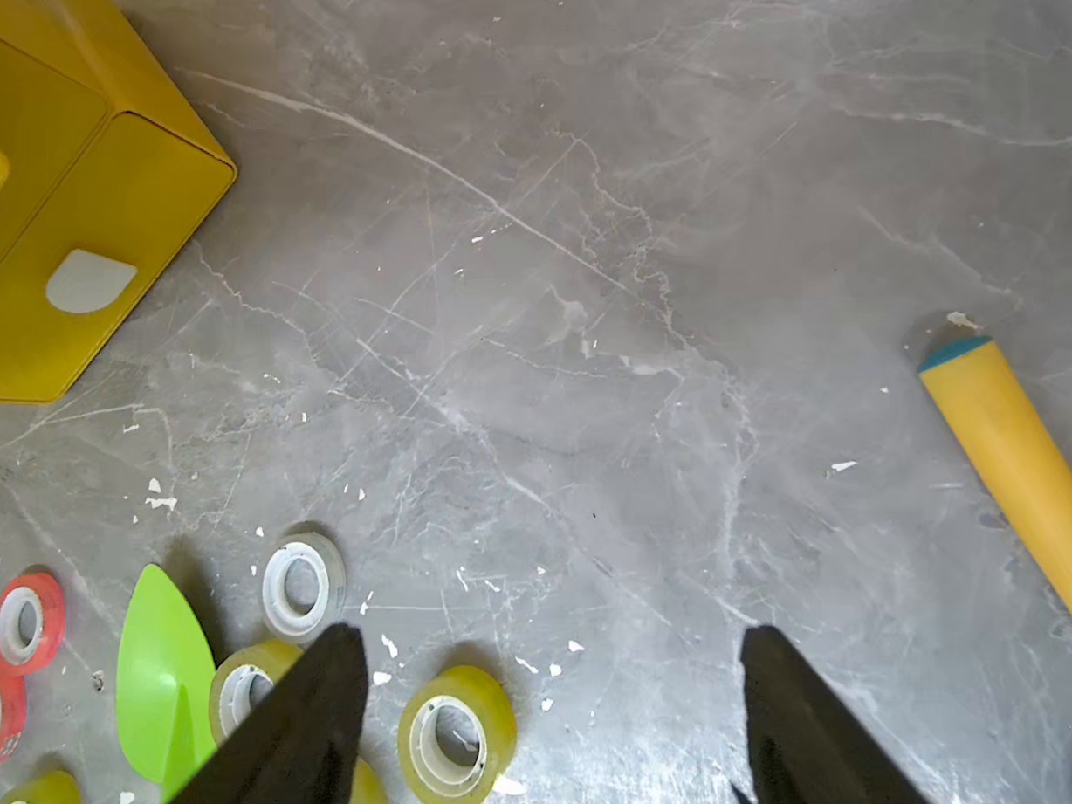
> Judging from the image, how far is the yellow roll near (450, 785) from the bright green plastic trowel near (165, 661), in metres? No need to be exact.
0.17m
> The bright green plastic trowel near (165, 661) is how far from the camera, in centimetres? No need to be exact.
Approximately 31cm.
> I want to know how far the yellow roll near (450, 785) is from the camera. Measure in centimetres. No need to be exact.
Roughly 24cm from the viewpoint.
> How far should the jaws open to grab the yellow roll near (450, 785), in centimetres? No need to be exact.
Best guess: 5cm.
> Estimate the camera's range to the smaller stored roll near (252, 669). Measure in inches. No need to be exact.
11in or so.
